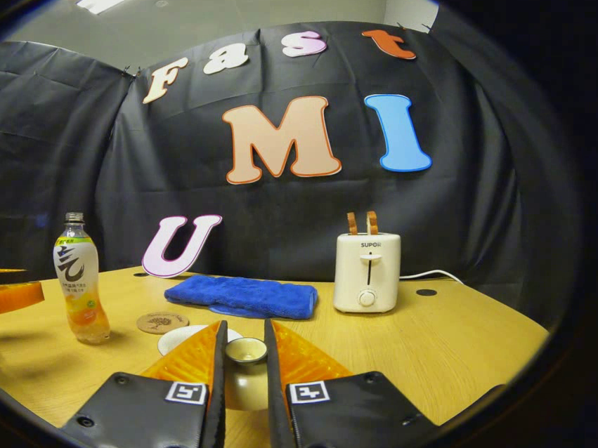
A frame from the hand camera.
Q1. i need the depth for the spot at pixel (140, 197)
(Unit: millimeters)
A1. Roughly 814 millimeters.

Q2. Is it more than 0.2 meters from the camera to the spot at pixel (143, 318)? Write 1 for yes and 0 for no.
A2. 1

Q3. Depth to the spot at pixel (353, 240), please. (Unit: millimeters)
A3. Roughly 419 millimeters.

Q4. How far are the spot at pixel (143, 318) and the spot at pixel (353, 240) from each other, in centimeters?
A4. Roughly 42.9 centimeters.

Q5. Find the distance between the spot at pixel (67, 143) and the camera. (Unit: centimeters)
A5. Roughly 58.7 centimeters.

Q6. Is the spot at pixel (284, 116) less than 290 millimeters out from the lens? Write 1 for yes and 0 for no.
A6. 0

